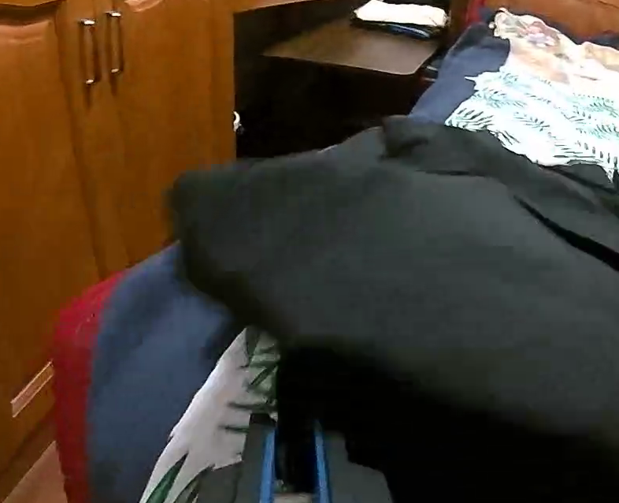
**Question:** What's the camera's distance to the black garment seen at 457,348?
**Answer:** 12.5 centimetres or so.

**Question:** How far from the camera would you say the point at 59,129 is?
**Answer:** Close to 58.9 centimetres.

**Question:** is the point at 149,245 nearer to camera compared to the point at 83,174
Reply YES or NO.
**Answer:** NO

